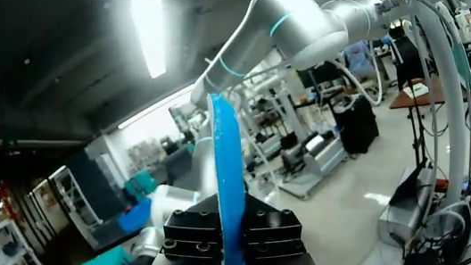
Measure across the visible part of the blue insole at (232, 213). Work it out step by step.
True size ≈ 1.1 cm
Edge pixels: (220, 215), (243, 213)
Size in the image = sqrt((243 - 220)^2 + (215 - 213)^2) = 23 px
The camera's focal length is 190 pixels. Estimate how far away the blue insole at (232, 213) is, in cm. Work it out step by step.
Depth = focal length * true size / size in the image = 190 * 1.1 / 23 = 9.1 cm
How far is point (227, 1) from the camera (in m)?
2.814
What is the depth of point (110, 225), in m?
1.303
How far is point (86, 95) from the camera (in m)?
3.161
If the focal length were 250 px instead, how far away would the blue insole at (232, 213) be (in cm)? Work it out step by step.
Depth = focal length * true size / size in the image = 250 * 1.1 / 23 = 12.0 cm
